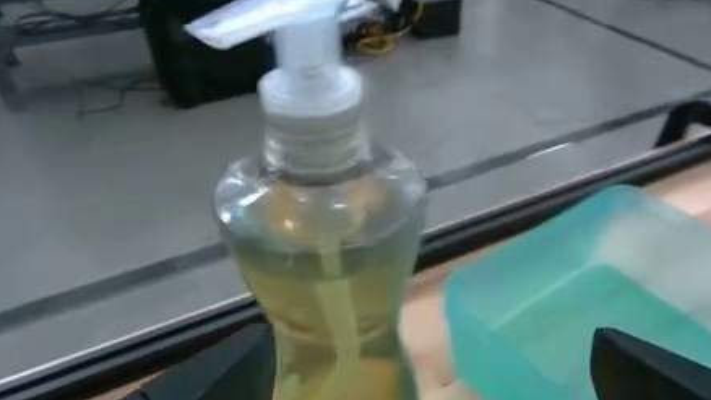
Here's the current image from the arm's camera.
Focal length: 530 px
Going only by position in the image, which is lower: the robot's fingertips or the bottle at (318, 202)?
In the image, the robot's fingertips appear lower than the bottle at (318, 202).

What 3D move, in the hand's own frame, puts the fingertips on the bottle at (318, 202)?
Shift 2.9 cm left, 2.2 cm up and 3.7 cm forward.

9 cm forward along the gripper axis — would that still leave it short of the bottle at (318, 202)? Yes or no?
no

